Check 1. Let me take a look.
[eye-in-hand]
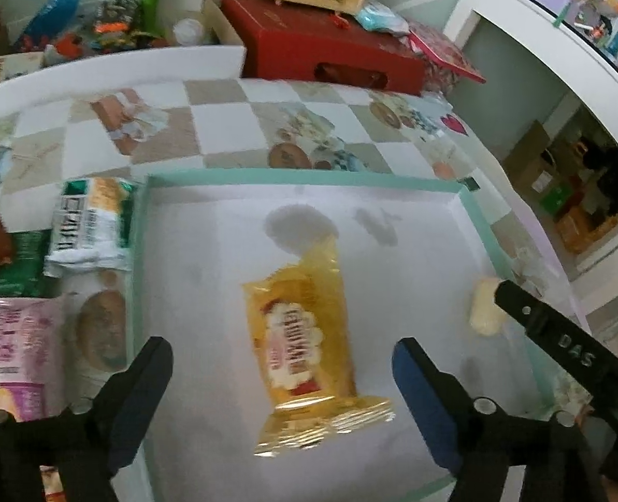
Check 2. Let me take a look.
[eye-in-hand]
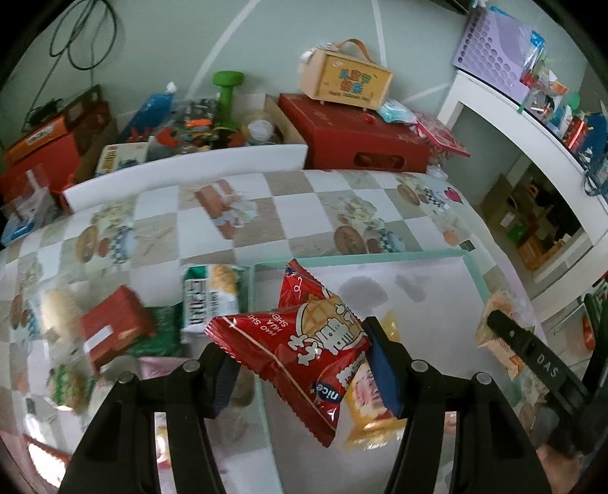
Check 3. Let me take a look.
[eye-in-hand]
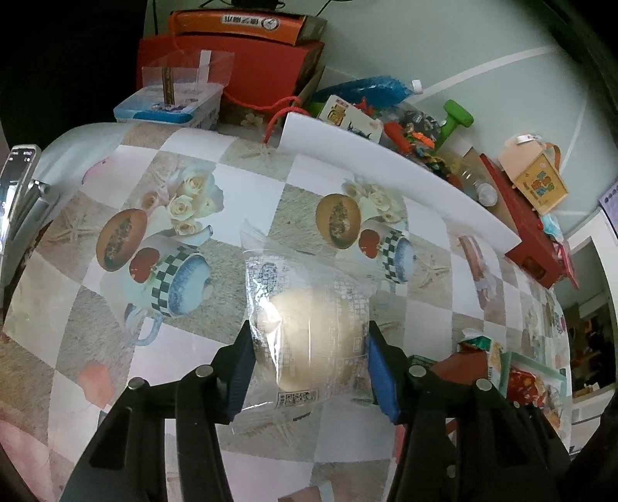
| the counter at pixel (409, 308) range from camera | 7 inches |
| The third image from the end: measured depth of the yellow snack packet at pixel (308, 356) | 5 inches |
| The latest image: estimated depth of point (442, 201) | 10 inches |
